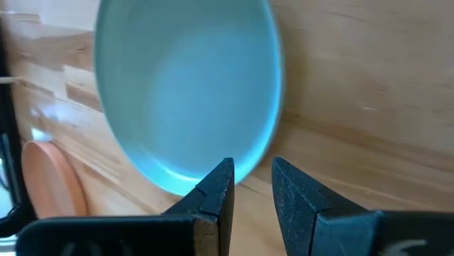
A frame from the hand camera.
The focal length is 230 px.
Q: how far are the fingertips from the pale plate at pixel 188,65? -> 10.8 cm
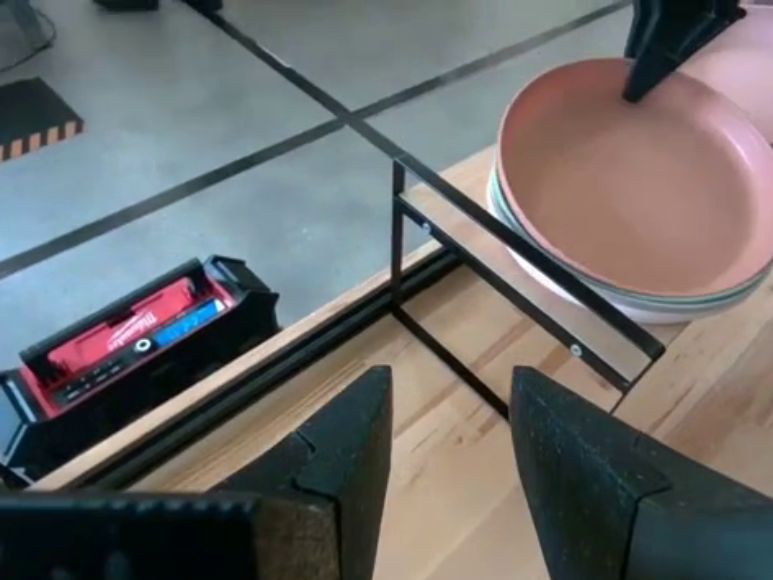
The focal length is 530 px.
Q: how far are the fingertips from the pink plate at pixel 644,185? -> 31.3 cm
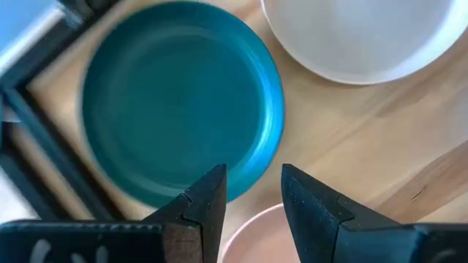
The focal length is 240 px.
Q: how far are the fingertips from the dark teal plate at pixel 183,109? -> 15.8 cm
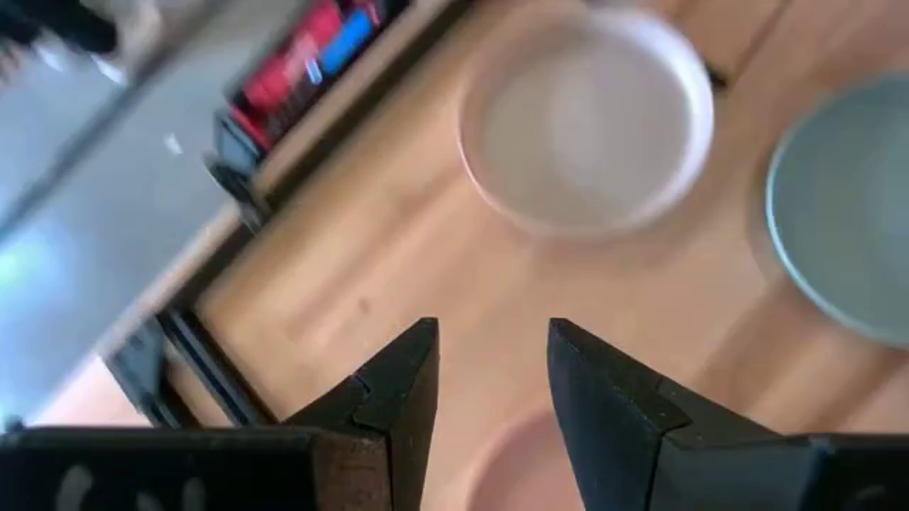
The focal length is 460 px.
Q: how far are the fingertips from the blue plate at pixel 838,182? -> 33.7 cm
